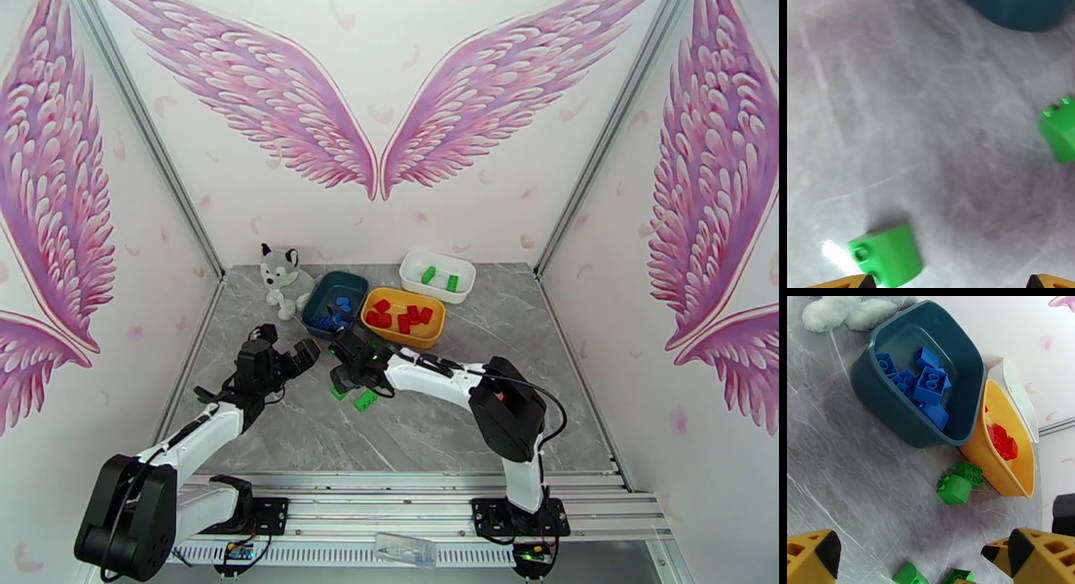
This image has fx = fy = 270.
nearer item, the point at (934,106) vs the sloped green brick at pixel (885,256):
sloped green brick at pixel (885,256)
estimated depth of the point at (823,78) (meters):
0.18
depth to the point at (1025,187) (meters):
0.15
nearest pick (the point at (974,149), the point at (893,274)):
point at (893,274)
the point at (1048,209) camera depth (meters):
0.15
